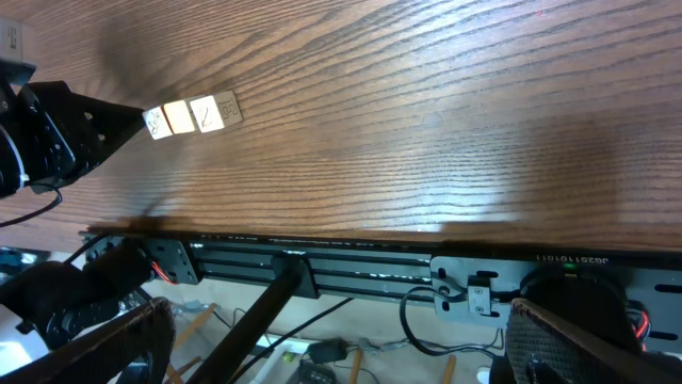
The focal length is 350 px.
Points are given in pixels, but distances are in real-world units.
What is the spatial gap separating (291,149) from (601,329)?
0.267 m

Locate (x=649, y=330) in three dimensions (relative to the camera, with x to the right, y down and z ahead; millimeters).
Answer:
(228, 102, 250)

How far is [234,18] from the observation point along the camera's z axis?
303mm

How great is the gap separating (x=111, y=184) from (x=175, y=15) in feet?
0.930

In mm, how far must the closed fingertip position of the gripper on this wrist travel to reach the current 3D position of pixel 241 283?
354

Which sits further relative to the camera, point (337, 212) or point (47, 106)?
point (337, 212)

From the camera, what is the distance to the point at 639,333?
250 mm

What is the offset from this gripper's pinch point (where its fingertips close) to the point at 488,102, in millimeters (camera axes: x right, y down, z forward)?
(109, -98, 155)

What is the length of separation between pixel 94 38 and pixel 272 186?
10.34 inches

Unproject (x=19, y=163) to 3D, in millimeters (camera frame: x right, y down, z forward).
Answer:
(-238, -20, 256)

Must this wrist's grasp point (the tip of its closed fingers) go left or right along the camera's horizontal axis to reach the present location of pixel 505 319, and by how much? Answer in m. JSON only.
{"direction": "right", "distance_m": 0.088}

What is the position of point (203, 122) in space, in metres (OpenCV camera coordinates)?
(-0.129, -0.066, 0.331)

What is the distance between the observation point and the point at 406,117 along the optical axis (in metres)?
0.279

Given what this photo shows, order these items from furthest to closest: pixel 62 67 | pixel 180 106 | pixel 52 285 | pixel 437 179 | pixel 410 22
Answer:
pixel 62 67 > pixel 52 285 > pixel 180 106 > pixel 437 179 > pixel 410 22

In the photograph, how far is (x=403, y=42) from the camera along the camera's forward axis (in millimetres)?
255

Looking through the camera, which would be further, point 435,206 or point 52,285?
point 52,285

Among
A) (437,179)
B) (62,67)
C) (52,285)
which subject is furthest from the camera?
(62,67)

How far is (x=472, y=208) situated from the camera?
0.947 feet

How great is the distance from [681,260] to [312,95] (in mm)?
292

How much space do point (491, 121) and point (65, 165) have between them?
0.331m

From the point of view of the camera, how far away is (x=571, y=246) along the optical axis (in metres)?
0.254

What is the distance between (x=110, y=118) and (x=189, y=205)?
0.146 metres

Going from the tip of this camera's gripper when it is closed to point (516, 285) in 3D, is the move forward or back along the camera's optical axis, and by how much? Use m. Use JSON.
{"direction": "forward", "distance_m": 0.132}

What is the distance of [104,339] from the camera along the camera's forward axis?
0.068 meters

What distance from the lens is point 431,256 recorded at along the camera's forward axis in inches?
11.51

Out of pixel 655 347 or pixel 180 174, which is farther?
pixel 180 174

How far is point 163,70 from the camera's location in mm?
361
